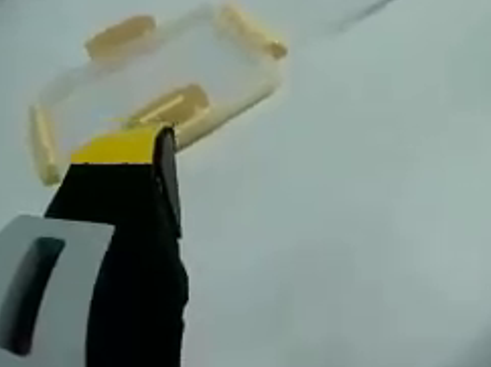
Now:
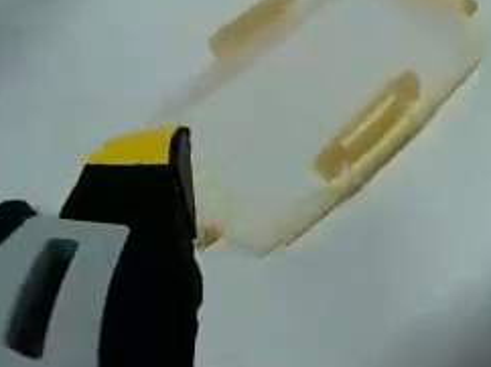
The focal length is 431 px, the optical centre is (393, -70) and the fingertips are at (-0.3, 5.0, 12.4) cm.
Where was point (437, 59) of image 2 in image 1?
[238, 86]
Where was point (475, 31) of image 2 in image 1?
[277, 70]
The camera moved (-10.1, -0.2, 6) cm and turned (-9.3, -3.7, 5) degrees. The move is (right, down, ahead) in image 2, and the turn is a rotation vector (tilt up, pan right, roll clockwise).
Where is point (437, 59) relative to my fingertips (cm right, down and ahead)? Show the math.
Match in image 1: (238, 86)
Lens distortion: too large to triangulate
Depth ≈ 22.6 cm
Right of the camera ≈ 2.4 cm
Down from the camera ≈ 7.0 cm
From the fingertips = (right, down, depth) − fingertips = (2.4, 7.0, 22.6) − (-0.3, 5.0, 12.4) = (2.7, 2.0, 10.2) cm
Between the fingers? no
